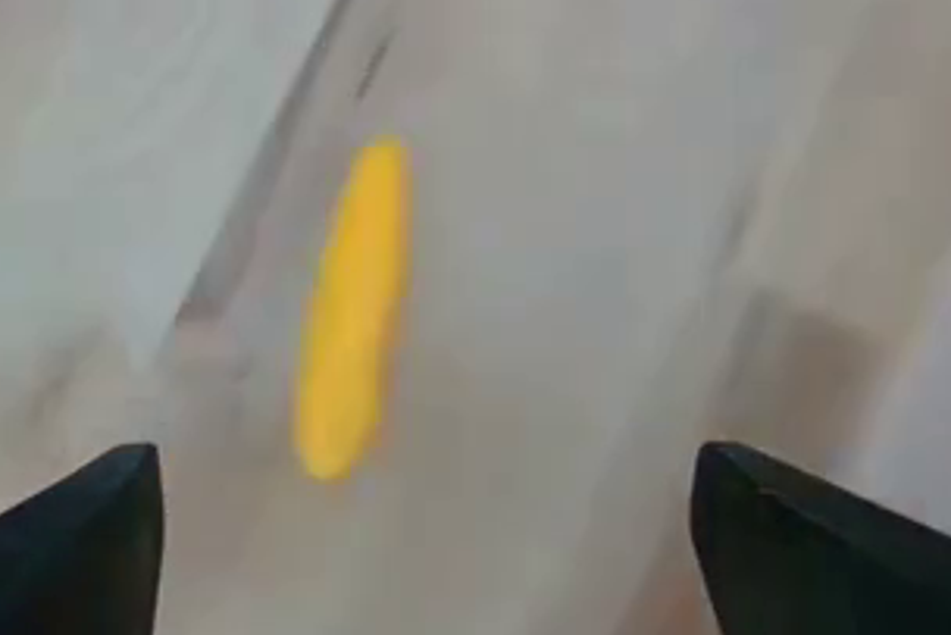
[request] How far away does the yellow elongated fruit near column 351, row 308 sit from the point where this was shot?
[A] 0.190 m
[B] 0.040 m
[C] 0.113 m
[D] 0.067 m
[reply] [A]
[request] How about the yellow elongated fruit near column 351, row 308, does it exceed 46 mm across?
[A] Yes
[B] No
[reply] [B]
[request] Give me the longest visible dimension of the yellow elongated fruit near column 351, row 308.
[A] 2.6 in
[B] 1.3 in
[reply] [A]
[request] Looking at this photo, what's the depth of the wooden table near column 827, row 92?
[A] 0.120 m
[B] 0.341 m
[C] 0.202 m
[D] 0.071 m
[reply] [C]
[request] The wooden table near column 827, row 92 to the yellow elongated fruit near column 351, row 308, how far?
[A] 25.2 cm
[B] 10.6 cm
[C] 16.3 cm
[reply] [B]
